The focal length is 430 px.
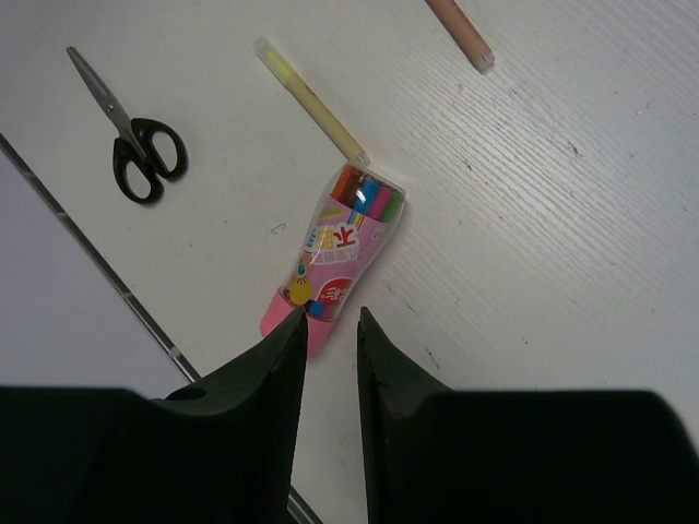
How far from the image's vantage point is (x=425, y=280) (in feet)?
0.916

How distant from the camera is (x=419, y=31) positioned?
0.275m

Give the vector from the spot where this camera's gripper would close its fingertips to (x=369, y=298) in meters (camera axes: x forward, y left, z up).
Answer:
(0.141, -0.020, -0.004)

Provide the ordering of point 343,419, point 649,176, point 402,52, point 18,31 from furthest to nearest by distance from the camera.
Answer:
point 18,31, point 343,419, point 402,52, point 649,176

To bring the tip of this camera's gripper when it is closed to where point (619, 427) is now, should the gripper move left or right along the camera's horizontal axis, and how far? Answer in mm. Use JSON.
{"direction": "right", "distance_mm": 27}

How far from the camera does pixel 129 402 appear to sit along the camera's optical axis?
0.040m

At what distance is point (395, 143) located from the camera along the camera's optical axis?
0.281 metres

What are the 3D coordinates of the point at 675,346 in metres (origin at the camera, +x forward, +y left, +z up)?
(0.240, -0.185, -0.044)

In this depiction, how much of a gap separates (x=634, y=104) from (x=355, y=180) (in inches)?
6.51

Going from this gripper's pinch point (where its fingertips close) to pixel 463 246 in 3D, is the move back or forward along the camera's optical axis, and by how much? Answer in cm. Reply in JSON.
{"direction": "forward", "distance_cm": 12.2}

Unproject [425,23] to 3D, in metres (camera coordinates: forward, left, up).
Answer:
(0.273, -0.049, 0.158)

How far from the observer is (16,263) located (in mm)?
380

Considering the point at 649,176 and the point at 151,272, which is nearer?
the point at 649,176

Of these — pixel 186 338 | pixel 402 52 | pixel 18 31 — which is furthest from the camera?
pixel 18 31

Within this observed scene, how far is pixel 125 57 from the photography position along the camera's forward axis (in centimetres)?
34.1

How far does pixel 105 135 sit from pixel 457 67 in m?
0.281

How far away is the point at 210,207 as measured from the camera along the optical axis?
323 mm

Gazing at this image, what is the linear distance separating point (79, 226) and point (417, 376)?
0.370 metres

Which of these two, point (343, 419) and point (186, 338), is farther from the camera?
point (186, 338)

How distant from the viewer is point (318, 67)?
295 millimetres

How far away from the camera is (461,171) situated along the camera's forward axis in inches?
10.65

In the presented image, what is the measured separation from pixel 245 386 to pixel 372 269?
0.696 ft

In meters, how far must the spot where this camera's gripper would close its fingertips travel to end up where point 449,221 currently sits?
0.150

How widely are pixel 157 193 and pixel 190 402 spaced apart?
30.0 centimetres

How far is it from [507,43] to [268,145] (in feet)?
0.558

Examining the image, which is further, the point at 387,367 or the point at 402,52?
the point at 402,52

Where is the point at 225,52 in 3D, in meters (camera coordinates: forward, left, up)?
(0.315, 0.092, 0.160)
